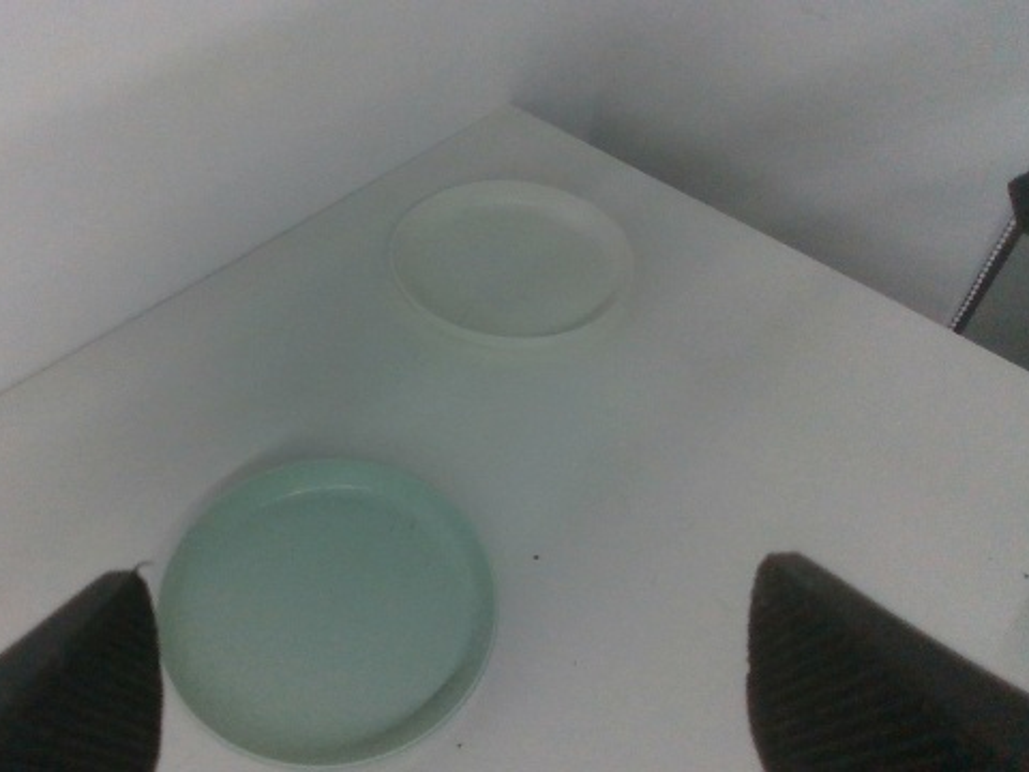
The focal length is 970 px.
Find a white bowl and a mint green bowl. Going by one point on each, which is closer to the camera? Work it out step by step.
White bowl: at (509, 256), depth ≈ 77.3 cm
Mint green bowl: at (324, 607), depth ≈ 57.1 cm
Compare the depths: 57.1 < 77.3
Closer to the camera: mint green bowl
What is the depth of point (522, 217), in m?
0.805
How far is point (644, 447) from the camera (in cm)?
64.4
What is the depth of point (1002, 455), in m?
0.643
